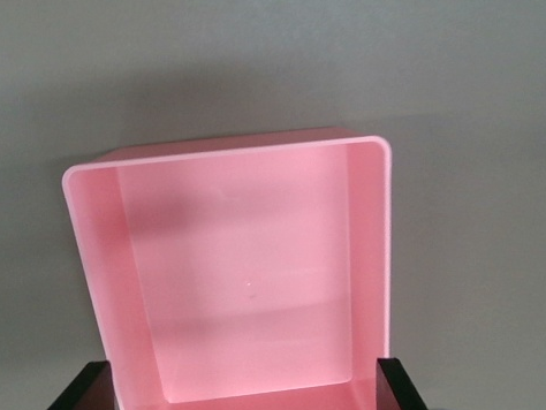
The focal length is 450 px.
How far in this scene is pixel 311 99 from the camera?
40.7 centimetres

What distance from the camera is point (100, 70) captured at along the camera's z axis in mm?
386

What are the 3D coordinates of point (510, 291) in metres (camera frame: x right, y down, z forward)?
(0.265, 0.097, 0.493)

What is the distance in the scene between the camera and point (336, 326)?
49.3cm

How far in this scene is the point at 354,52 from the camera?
39.5cm

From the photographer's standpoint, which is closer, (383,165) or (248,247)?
(383,165)

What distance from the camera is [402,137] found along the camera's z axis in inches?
16.72

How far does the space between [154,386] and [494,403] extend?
41.1 cm

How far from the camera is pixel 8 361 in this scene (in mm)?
477

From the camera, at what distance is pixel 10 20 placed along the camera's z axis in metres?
0.368

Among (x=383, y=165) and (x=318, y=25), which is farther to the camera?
(x=318, y=25)

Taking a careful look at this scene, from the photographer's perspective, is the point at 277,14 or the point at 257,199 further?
the point at 257,199

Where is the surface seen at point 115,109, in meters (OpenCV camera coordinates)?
(-0.141, -0.085, 0.398)

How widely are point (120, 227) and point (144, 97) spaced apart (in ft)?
0.401

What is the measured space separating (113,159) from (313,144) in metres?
0.149

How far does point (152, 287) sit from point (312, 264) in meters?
0.168

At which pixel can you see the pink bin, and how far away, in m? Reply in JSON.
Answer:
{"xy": [250, 285], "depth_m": 0.468}

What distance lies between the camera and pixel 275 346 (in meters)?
0.496
